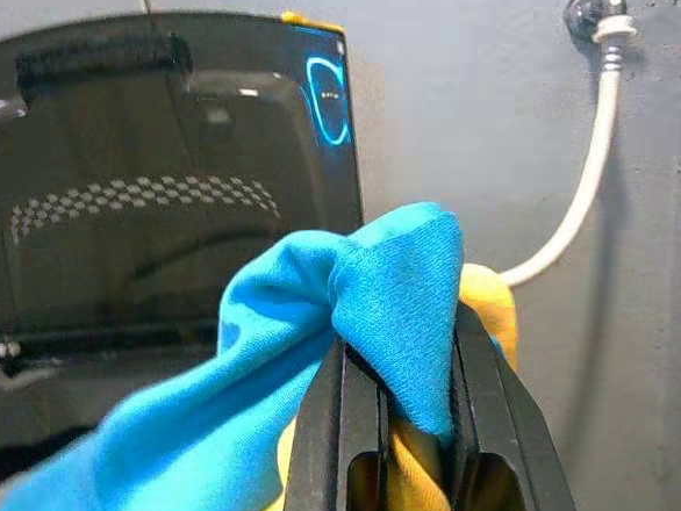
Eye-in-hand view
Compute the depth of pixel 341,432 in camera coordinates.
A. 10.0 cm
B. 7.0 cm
B
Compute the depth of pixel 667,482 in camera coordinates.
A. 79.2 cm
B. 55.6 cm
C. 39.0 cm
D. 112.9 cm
B
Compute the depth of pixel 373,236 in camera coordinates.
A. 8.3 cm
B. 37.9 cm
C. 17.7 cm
A
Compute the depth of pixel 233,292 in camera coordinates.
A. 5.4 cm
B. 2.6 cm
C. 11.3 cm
C
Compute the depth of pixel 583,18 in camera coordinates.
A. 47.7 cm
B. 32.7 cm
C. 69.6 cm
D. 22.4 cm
A
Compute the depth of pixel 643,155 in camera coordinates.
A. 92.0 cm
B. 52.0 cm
B
